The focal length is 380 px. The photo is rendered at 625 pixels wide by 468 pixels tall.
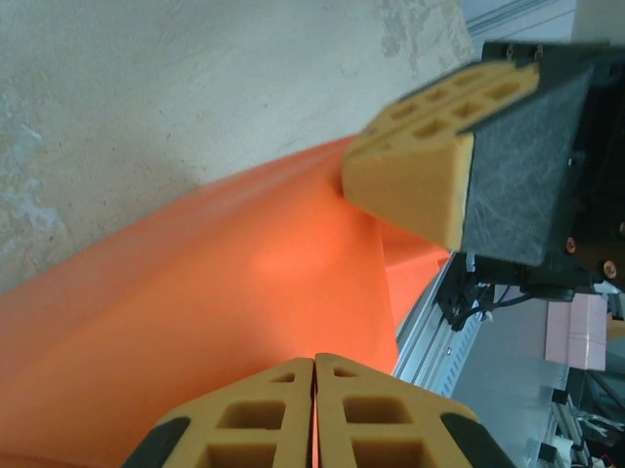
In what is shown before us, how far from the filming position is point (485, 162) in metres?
0.103

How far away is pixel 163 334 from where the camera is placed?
0.075 metres

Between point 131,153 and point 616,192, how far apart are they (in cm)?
23.3

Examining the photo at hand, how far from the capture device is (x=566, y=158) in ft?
0.353

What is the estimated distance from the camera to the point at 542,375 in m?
0.740

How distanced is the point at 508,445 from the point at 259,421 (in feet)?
2.315

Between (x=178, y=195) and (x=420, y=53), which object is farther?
(x=420, y=53)

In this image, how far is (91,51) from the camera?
0.214 metres

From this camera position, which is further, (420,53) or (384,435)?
(420,53)

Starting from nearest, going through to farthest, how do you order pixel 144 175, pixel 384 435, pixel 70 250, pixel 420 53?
pixel 384 435 < pixel 70 250 < pixel 144 175 < pixel 420 53

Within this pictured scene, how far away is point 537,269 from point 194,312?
1.467 ft

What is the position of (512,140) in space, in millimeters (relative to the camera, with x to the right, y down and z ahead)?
(54, -24, 101)

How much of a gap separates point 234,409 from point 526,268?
1.499ft

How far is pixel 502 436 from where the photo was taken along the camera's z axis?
59.7 cm

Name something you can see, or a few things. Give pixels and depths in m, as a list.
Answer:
- paper (215, 292): 0.082 m

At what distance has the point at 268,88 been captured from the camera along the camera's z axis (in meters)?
0.299

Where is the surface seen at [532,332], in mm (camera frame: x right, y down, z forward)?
(418, 189, 704)

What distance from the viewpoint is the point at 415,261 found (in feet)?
0.462
